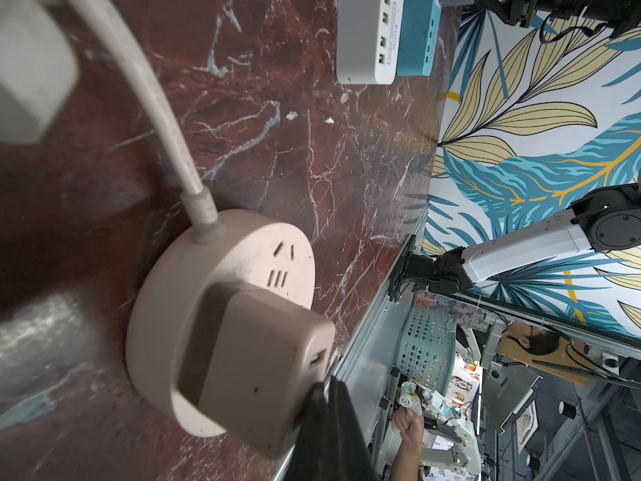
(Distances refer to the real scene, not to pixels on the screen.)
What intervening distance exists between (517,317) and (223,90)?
1.051 metres

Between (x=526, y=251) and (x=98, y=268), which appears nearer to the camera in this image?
(x=98, y=268)

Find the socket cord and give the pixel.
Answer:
[159,104]

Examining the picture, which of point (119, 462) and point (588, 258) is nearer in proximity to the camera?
point (119, 462)

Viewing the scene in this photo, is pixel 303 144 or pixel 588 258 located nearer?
pixel 303 144

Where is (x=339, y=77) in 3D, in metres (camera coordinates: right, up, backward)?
(0.014, 0.114, -0.200)

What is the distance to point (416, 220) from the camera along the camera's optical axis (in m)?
0.716

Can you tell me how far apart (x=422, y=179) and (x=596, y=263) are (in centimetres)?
54.3

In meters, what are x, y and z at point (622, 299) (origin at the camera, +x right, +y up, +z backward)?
(0.825, -0.150, -0.712)

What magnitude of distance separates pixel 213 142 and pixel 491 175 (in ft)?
2.763

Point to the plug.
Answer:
[263,374]

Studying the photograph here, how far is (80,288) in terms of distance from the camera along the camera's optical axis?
0.297ft

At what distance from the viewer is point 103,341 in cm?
10.1

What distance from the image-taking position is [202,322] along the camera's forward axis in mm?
94

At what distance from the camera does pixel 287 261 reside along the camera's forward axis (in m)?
0.145

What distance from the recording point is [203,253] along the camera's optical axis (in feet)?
0.344

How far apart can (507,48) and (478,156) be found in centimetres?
24.0

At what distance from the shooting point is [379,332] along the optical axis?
0.591 metres

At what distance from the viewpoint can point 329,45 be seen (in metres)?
0.182
